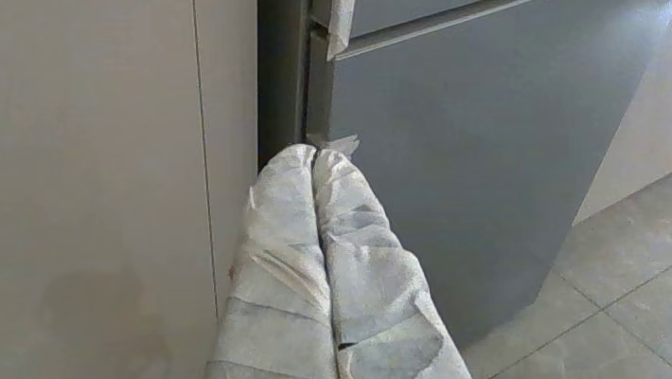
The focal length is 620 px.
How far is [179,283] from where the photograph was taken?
0.732 metres

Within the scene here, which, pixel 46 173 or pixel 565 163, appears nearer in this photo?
pixel 46 173

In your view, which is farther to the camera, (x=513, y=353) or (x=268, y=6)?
(x=513, y=353)

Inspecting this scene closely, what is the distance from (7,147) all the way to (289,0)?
29.1cm

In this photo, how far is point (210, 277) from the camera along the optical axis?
30.08 inches

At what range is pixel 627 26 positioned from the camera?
88.5cm

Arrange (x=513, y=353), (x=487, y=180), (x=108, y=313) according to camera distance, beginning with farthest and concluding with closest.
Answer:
(x=513, y=353)
(x=487, y=180)
(x=108, y=313)

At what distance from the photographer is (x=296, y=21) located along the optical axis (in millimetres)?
601

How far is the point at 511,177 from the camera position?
0.943 m

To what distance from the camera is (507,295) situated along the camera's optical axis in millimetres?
1221

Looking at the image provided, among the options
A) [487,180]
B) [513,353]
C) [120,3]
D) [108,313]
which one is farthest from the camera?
[513,353]

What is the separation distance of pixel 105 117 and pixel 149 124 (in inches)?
1.86

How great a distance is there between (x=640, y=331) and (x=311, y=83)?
3.394 ft

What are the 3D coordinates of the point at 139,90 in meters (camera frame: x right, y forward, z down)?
(-0.176, 0.535, -0.089)

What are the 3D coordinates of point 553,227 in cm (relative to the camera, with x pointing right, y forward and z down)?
(38.5, 116.4, 7.0)

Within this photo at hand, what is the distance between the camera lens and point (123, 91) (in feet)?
1.719

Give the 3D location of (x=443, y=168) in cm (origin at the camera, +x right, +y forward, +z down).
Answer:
(13.4, 81.0, -2.7)

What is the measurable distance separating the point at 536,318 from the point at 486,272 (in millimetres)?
303

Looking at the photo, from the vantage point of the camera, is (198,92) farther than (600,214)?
No

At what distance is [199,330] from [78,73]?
44.2 cm

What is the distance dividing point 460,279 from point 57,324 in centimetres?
64.3

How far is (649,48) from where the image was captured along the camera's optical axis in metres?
0.966

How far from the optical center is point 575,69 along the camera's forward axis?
0.870m
